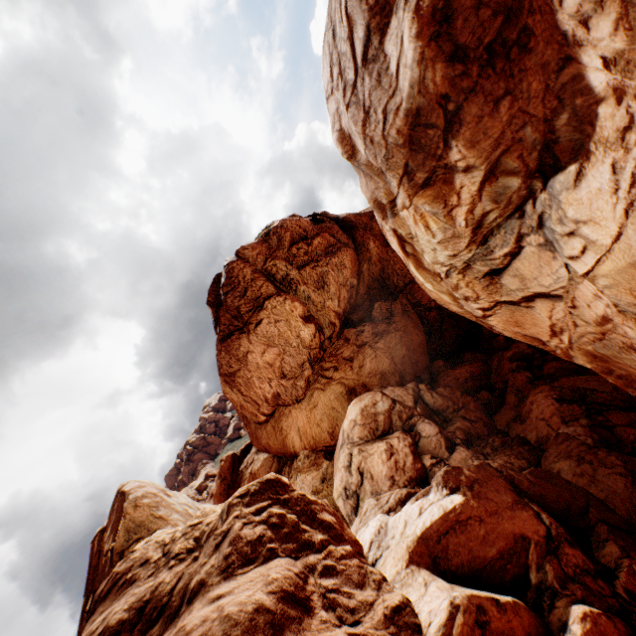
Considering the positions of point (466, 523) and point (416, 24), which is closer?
point (416, 24)

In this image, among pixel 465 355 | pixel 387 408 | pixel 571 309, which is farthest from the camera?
pixel 465 355

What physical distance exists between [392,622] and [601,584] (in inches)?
276

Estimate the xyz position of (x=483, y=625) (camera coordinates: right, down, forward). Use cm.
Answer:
(484, 900, 930)

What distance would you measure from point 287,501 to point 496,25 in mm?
18420

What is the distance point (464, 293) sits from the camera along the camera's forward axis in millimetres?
14203

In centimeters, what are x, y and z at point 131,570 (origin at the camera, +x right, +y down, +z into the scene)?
(-868, 1178, 1481)

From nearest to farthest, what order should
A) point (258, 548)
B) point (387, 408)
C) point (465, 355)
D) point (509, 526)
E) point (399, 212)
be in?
1. point (509, 526)
2. point (258, 548)
3. point (399, 212)
4. point (387, 408)
5. point (465, 355)

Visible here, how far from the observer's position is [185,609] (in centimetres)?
1159

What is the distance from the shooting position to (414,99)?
927 centimetres

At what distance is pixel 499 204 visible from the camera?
9.92m

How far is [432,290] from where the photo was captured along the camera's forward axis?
17.7 metres

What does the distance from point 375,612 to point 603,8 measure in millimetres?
15934

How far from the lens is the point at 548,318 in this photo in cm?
1027

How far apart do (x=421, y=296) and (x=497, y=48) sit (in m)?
31.2

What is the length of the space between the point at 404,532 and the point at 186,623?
27.7ft

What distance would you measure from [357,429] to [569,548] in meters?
15.9

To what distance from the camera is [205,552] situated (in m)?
13.9

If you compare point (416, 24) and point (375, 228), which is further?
point (375, 228)

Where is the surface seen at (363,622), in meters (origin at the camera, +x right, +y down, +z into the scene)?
(1.47, 9.87, 10.30)

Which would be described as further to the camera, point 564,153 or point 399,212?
point 399,212

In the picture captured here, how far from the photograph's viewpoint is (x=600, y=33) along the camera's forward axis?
210 inches

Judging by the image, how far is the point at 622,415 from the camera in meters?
21.5
